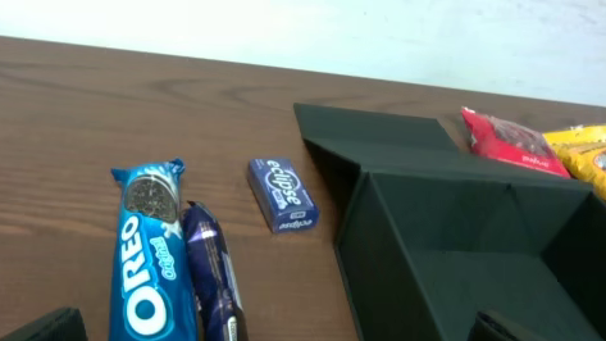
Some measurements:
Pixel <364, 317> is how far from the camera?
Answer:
28.1 centimetres.
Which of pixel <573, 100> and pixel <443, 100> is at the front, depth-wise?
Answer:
Pixel <443, 100>.
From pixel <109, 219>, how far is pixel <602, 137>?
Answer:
60.1 centimetres.
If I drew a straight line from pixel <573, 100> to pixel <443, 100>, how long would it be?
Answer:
29.8 centimetres.
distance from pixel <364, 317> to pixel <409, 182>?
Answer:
10.1 centimetres.
